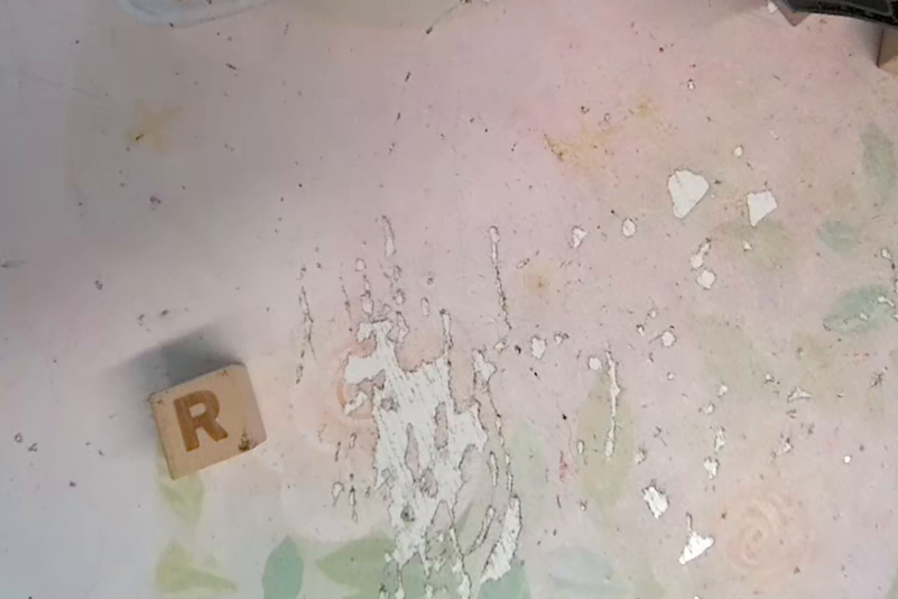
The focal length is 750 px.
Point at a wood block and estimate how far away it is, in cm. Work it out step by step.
Location: (205, 409)
Edges: (160, 438), (257, 403)
Apparent size = sqrt((257 - 160)^2 + (438 - 403)^2) = 103 px
Actual size: about 3.5 cm
Depth = focal length * actual size / apparent size = 750 * 3.5 / 103 = 25.5 cm
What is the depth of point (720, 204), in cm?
33.8
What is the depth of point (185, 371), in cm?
29.9
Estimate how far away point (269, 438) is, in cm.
29.9
